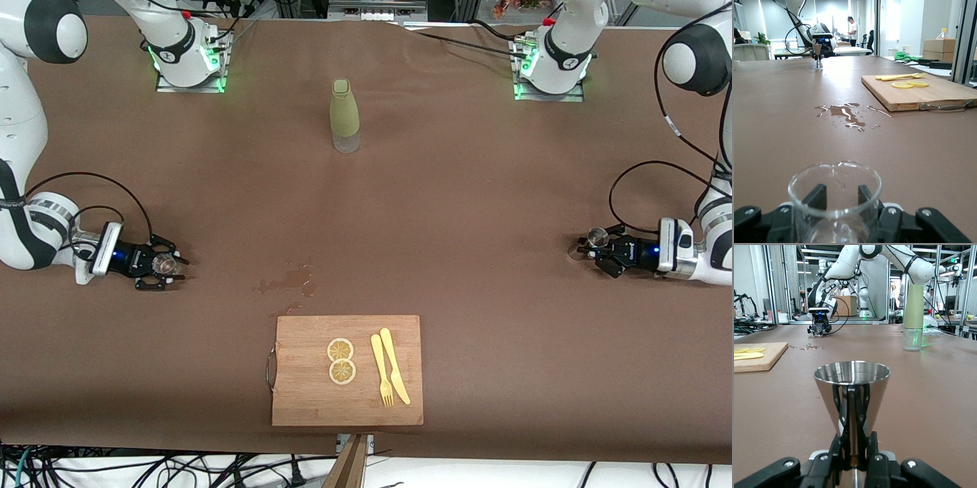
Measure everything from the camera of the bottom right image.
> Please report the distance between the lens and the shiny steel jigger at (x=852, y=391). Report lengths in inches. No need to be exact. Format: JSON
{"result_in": 4}
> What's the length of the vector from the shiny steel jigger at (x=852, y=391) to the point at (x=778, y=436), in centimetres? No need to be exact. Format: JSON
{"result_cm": 19}
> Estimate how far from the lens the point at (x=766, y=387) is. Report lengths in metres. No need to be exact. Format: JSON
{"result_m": 0.40}
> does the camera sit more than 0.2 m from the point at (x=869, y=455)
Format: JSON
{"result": false}
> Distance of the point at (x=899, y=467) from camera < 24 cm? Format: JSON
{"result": true}
